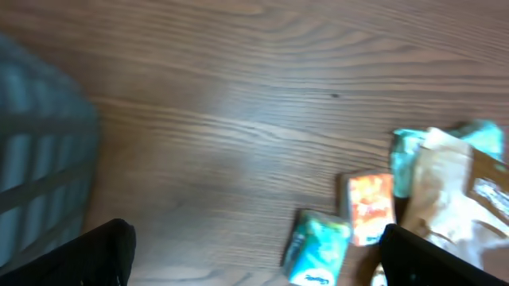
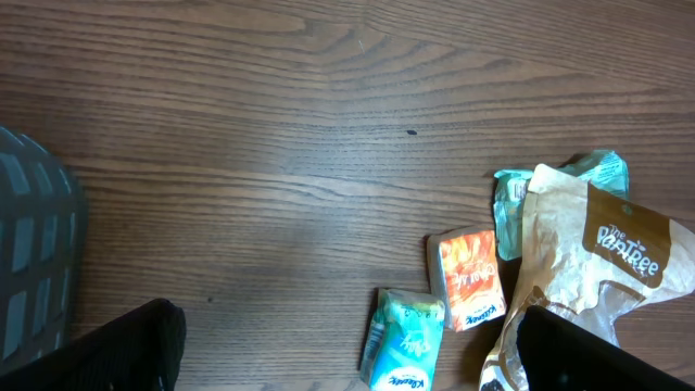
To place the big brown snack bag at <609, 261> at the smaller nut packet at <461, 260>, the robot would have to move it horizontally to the left in the image.
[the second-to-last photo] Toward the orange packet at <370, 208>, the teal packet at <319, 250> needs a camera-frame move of 0.058 m to the right, 0.038 m up and 0.016 m forward.
